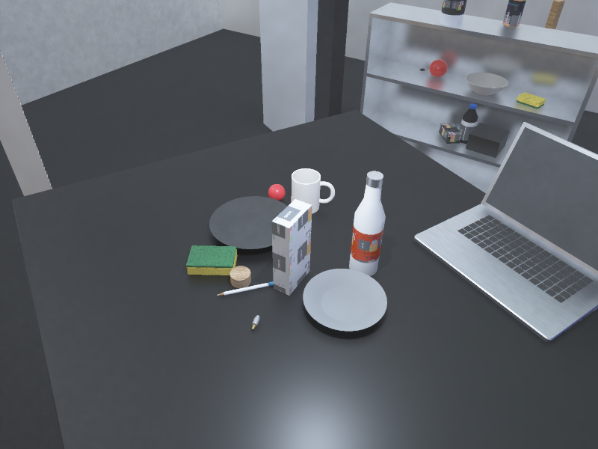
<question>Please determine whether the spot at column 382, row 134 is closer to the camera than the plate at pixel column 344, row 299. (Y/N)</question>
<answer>N</answer>
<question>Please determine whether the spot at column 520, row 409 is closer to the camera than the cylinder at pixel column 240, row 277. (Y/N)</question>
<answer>Y</answer>
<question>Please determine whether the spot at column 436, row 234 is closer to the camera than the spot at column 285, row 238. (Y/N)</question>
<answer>N</answer>
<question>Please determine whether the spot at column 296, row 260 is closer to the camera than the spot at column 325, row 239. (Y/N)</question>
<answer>Y</answer>
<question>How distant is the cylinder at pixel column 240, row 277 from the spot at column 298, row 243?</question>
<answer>5.8 in</answer>
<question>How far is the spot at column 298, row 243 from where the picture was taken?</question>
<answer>35.4 in</answer>
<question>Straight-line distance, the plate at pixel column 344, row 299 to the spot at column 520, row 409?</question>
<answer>13.8 in</answer>
